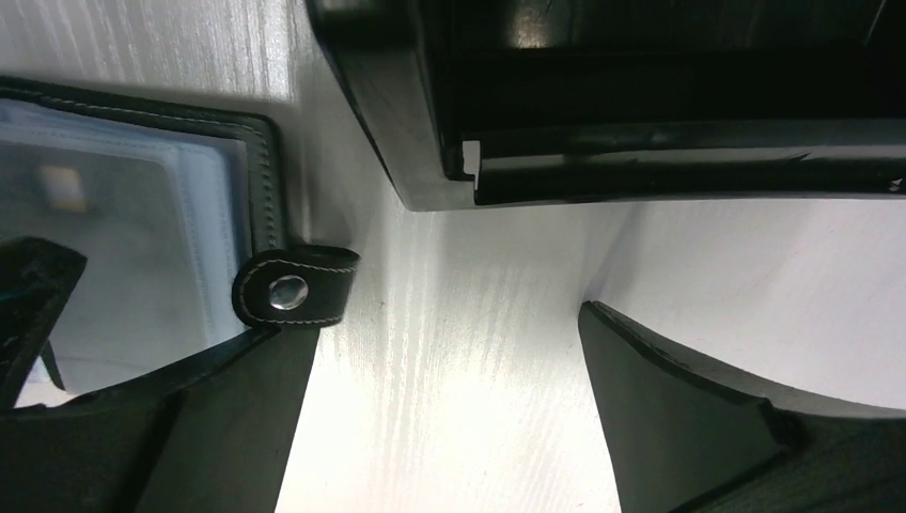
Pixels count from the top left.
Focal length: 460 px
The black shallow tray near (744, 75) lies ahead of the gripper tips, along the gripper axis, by 1.3 cm.
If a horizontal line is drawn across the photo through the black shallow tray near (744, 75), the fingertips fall below it.
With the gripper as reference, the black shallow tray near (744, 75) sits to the right.
